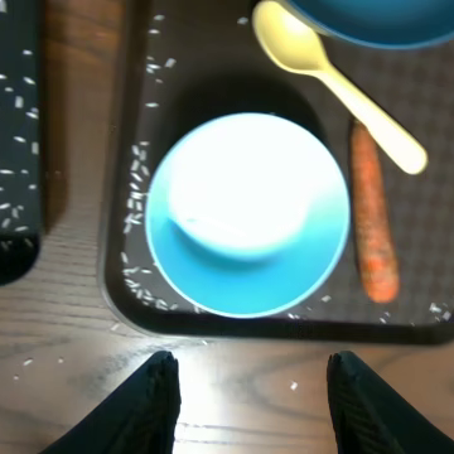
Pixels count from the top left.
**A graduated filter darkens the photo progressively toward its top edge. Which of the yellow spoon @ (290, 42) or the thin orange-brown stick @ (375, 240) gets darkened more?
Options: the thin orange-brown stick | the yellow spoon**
the yellow spoon

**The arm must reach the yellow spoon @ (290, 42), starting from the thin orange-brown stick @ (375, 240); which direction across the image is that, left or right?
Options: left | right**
left

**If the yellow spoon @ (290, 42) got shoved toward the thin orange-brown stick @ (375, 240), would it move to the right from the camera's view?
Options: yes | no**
yes

